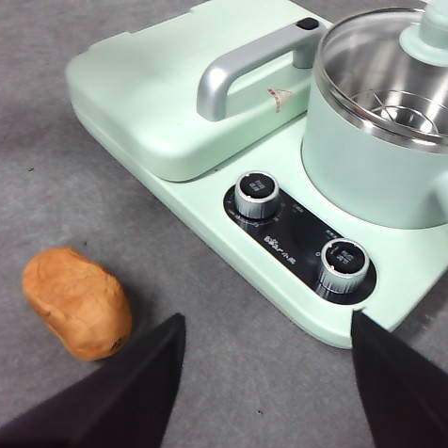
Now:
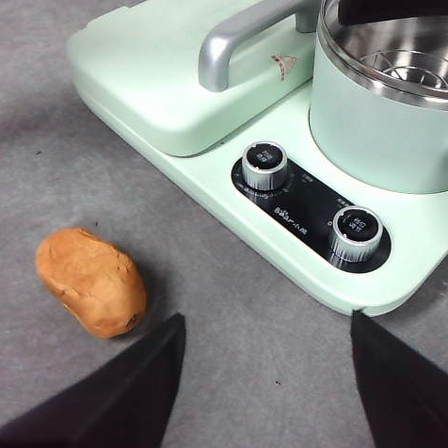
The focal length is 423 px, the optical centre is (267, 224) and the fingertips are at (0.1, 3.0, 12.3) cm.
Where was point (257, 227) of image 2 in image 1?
[246, 254]
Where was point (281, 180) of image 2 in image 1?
[272, 209]
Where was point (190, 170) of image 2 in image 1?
[182, 195]
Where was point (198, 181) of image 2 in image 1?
[189, 206]
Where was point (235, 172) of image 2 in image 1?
[227, 199]
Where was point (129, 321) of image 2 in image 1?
[113, 344]
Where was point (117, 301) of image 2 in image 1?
[103, 324]
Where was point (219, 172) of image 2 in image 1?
[211, 199]
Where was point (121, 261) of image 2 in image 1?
[109, 283]
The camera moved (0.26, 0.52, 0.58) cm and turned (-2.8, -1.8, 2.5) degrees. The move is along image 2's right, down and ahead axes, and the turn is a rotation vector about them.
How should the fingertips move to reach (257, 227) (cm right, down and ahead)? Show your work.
Match in image 1: (246, 254)
Lens distortion: small
With the camera's turn undone = (246, 254) rotated by (2.8, 1.8, -2.5) degrees = (260, 234)
Shift in y = 234 - 227 = 7 px, too small to triangulate
Depth ≈ 29.6 cm
Right of the camera = (x - centre x) × depth / focal length = (257 - 267) × 29.6 / 423 = -0.7 cm
Down from the camera = (y - centre y) × depth / focal length = (227 - 224) × 29.6 / 423 = 0.2 cm
Offset = (right, down, depth) - fingertips = (-0.7, 0.2, 29.6) - (0.1, 3.0, 12.3) = (-0.8, -2.8, 17.3) cm
Between the fingers? no
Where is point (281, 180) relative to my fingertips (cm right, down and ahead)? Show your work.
Match in image 1: (272, 209)
Lens distortion: small
With the camera's turn undone = (272, 209) rotated by (2.8, 1.8, -2.5) degrees = (284, 188)
Shift in y = 188 - 180 = 8 px, too small to triangulate
Depth ≈ 31.0 cm
Right of the camera = (x - centre x) × depth / focal length = (281 - 267) × 31.0 / 423 = 1.0 cm
Down from the camera = (y - centre y) × depth / focal length = (180 - 224) × 31.0 / 423 = -3.2 cm
Offset = (right, down, depth) - fingertips = (1.0, -3.2, 31.0) - (0.1, 3.0, 12.3) = (0.9, -6.2, 18.7) cm
Between the fingers? no
